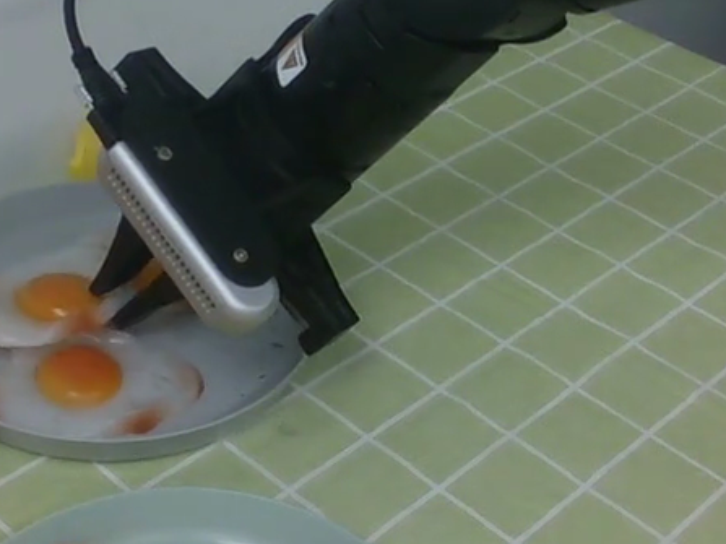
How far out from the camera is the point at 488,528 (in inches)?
24.11

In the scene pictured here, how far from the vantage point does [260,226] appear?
0.561 metres

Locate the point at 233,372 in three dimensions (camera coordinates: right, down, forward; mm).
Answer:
(-58, 45, 655)

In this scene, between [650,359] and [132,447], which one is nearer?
[132,447]

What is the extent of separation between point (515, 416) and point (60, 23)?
28.8 centimetres

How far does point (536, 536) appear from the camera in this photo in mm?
612

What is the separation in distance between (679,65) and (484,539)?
482 mm

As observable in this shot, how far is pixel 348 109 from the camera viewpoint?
1.782ft

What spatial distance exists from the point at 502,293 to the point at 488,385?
0.075 meters

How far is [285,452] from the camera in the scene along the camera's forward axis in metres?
0.635

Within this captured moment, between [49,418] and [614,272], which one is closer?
[49,418]

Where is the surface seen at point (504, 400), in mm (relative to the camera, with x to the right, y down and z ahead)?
(65, 59, 684)

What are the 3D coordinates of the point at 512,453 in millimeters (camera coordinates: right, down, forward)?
(65, 80, 652)

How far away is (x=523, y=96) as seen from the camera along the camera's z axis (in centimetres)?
93.3

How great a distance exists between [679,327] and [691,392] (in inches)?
1.98

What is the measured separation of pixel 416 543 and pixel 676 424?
0.151 meters

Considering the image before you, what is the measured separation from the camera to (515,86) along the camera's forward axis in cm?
94.4

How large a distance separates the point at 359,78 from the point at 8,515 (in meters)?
0.223

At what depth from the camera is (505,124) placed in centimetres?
90.3

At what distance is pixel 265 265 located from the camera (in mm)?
552

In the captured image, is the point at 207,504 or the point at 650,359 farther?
the point at 650,359
